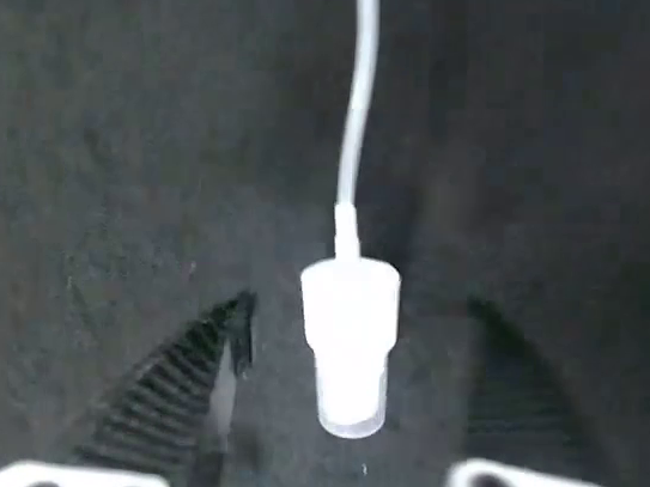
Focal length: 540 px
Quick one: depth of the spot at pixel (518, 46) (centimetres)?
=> Close to 14 cm.
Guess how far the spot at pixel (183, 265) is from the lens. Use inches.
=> Estimated at 7 in.
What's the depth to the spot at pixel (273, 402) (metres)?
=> Roughly 0.18 m from the viewpoint.
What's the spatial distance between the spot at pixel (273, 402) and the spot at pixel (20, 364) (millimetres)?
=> Roughly 88 mm in a straight line.
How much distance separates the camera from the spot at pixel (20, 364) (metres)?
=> 0.18 m from the camera.
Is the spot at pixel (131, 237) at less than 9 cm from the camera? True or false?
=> false
